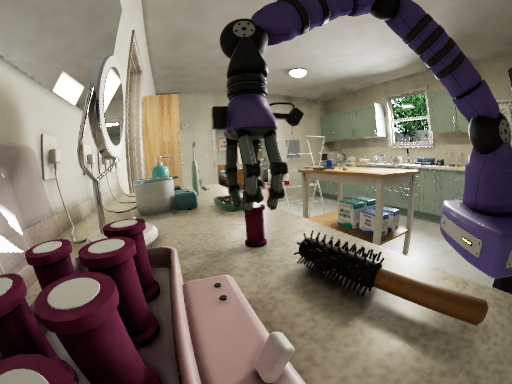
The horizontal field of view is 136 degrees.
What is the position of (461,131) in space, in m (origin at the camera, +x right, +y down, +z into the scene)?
(3.092, -0.910, 2.103)

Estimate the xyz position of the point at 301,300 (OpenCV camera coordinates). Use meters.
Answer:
(0.042, 0.100, 0.179)

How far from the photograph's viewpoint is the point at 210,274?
0.780 ft

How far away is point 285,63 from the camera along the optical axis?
298.1 centimetres

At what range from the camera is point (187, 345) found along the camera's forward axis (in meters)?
0.08

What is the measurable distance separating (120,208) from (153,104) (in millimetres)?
1782

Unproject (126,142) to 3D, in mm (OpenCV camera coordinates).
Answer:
(-871, -333, 1247)

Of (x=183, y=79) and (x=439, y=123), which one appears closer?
(x=439, y=123)

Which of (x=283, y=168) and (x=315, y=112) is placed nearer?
(x=283, y=168)

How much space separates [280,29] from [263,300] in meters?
0.36

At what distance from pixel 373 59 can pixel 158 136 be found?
324.7cm

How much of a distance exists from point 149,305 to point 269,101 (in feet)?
16.51

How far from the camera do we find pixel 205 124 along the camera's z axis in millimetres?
4207

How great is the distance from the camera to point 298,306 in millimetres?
170

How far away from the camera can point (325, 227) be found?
0.38m

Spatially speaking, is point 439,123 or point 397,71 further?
point 397,71

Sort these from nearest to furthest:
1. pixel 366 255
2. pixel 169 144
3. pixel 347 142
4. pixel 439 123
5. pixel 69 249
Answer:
pixel 69 249 < pixel 366 255 < pixel 169 144 < pixel 439 123 < pixel 347 142

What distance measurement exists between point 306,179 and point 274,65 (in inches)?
78.64

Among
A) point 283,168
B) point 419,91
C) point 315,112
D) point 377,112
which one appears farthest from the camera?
point 315,112

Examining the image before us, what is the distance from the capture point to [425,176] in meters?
2.54

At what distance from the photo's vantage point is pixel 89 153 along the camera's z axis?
615 millimetres

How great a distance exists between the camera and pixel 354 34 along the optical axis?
1.96 meters

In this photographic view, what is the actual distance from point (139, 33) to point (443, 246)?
3.83 metres
